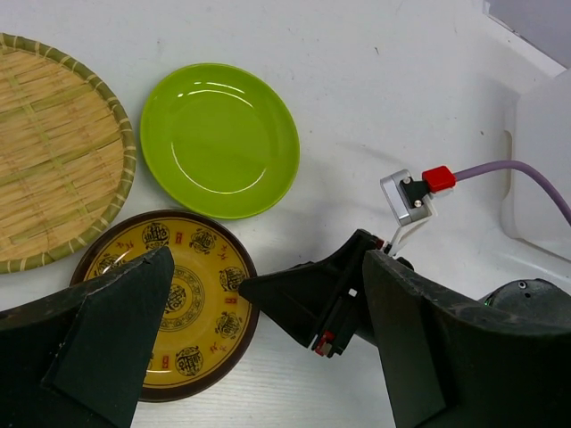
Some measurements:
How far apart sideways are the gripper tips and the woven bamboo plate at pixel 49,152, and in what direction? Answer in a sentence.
To line the gripper up with the woven bamboo plate at pixel 49,152, it needs to move 17 centimeters to the left.
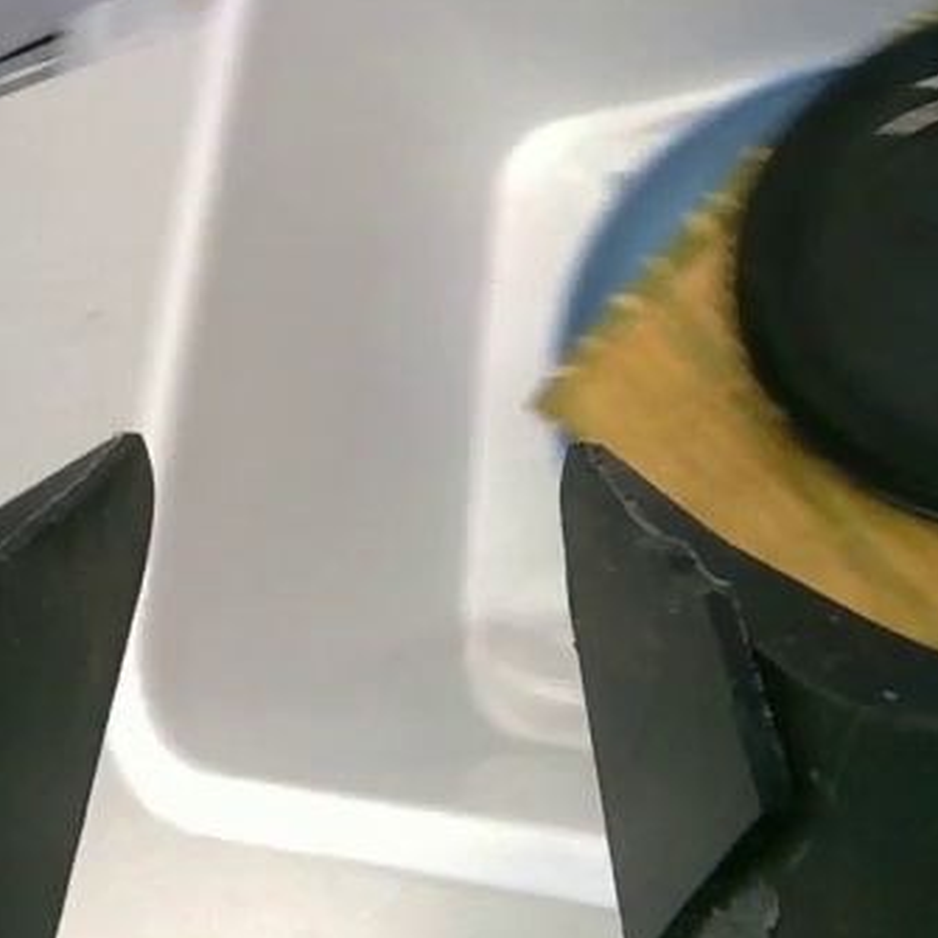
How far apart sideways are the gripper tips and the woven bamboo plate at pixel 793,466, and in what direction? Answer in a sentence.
To line the gripper up with the woven bamboo plate at pixel 793,466, it needs to move 11 centimeters to the right.
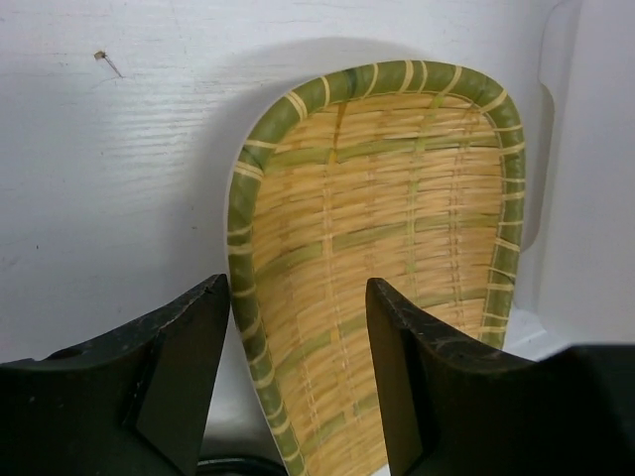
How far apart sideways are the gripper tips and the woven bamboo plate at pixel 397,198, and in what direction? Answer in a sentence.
To line the gripper up with the woven bamboo plate at pixel 397,198, it needs to move 5 centimeters to the right.
